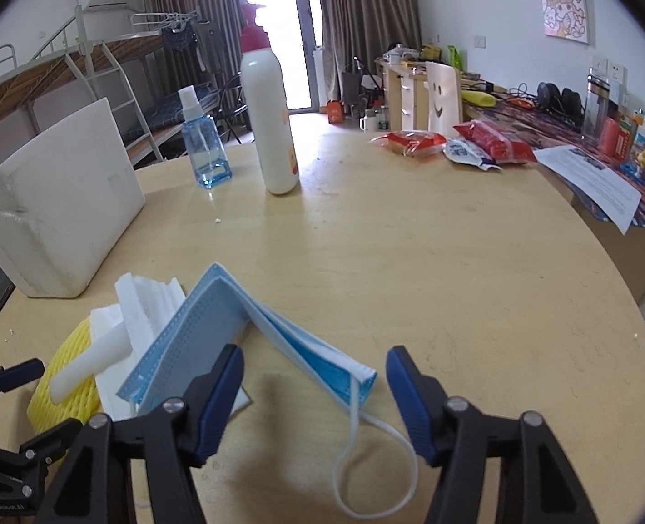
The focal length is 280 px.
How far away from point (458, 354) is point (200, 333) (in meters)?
0.137

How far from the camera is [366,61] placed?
2607mm

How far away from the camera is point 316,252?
208 millimetres

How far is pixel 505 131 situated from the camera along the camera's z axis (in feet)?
1.016

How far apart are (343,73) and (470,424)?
127.43 inches

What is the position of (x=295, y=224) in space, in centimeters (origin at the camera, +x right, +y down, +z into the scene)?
(-2.3, -3.3, 23.7)

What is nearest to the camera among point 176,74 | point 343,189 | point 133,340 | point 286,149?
point 133,340

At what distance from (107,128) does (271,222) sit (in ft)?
0.783

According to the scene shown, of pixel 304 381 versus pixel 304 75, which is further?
pixel 304 75

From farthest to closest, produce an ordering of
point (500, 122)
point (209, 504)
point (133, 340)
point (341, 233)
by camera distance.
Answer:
point (500, 122), point (341, 233), point (133, 340), point (209, 504)

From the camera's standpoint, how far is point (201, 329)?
124 mm

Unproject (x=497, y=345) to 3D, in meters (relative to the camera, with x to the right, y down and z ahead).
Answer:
(0.104, 0.048, 0.136)

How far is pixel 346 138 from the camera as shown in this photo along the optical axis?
37.9 centimetres

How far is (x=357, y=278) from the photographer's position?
0.186 meters

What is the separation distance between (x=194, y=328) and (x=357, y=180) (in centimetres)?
22.5

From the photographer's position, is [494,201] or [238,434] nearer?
[238,434]

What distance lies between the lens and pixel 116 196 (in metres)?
0.256

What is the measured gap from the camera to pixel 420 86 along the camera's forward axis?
1177mm

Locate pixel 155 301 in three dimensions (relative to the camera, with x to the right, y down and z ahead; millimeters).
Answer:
(-116, 26, 167)

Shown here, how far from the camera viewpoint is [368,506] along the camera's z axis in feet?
0.280

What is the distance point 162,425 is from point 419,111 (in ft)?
5.229

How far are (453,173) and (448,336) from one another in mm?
215

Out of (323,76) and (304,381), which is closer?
(304,381)
